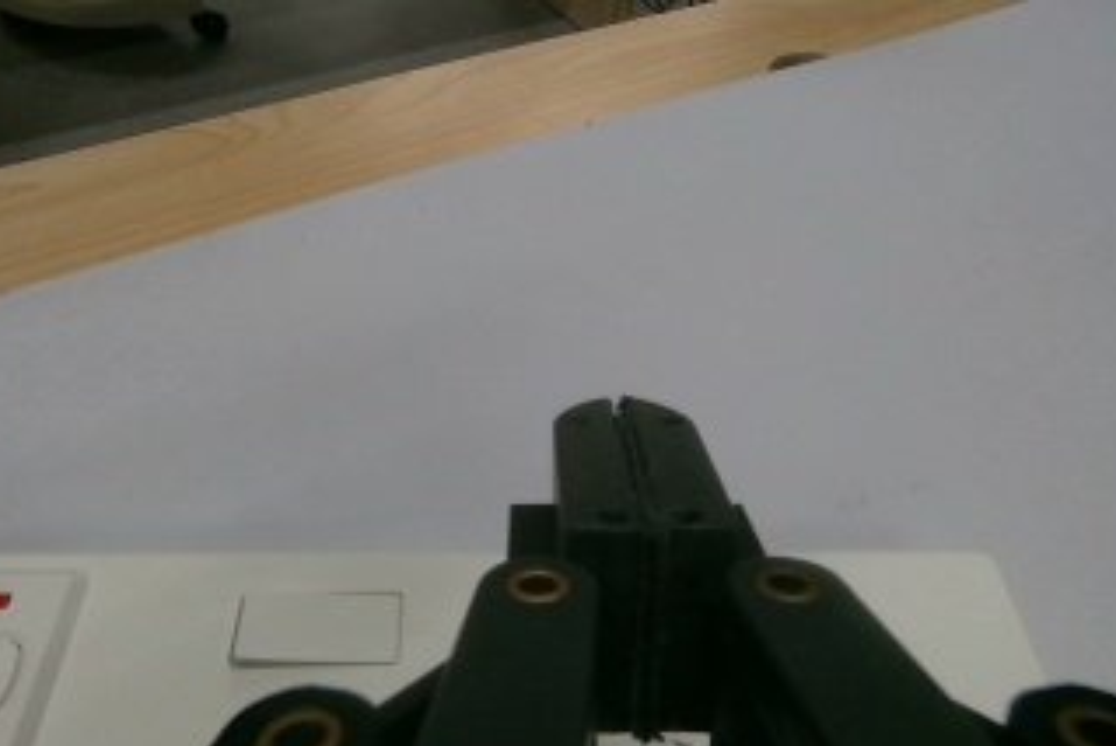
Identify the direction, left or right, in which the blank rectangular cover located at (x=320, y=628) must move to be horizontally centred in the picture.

right

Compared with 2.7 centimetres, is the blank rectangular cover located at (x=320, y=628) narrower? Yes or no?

yes

